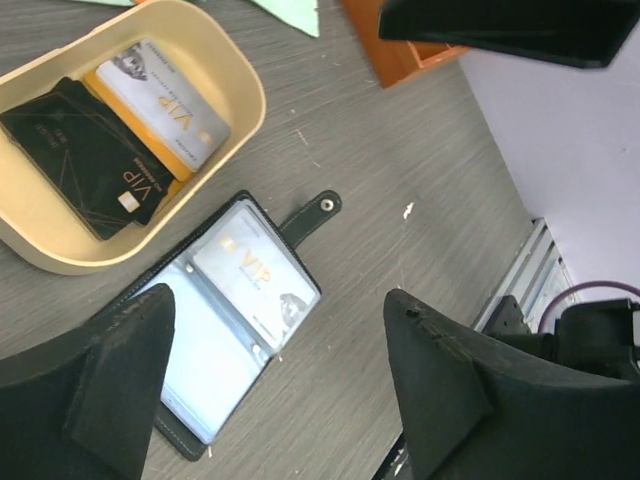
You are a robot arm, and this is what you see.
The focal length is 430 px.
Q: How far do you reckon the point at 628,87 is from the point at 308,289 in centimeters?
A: 52.6 cm
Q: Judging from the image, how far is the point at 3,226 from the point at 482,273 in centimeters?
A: 49.4 cm
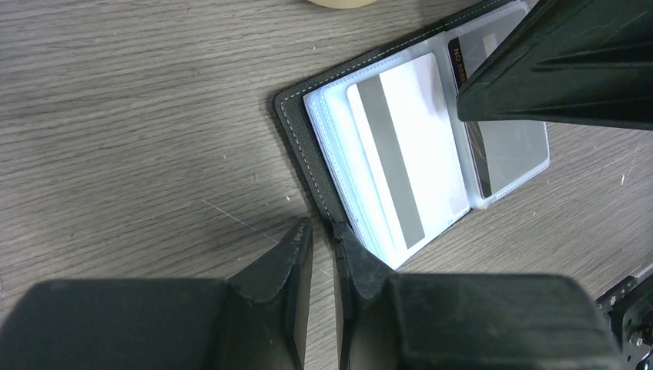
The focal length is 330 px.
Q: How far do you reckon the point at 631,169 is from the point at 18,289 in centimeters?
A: 39.0 cm
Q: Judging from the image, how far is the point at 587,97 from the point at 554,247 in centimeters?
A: 15.5 cm
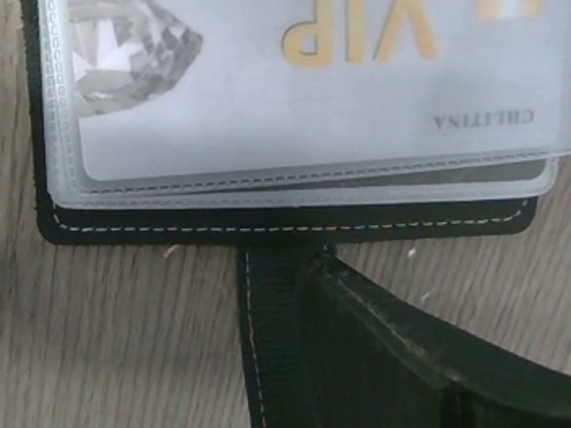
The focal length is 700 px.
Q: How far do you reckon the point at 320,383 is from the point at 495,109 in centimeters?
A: 5.9 cm
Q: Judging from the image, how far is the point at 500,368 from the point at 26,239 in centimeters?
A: 9.6 cm
